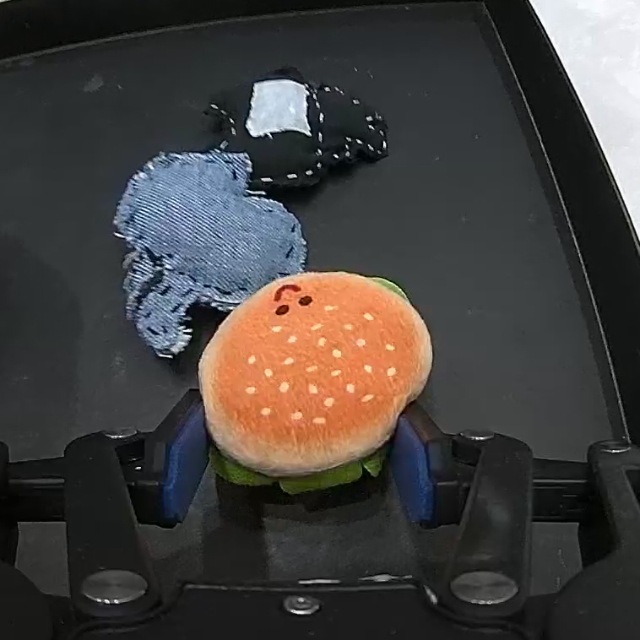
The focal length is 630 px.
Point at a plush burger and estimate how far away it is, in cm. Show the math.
Position in the image: (316, 373)
Edges: (202, 400), (432, 360)
Apparent size = √((432 − 202)² + (400 − 360)²) = 233 px
True size ≈ 4.8 cm
Distance = focal length × true size ÷ apparent size = 630 × 4.8 ÷ 233 = 13.0 cm
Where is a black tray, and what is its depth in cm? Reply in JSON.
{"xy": [555, 170], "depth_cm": 21.9}
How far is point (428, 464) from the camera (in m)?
0.099
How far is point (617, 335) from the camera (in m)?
0.178
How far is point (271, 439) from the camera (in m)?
0.115
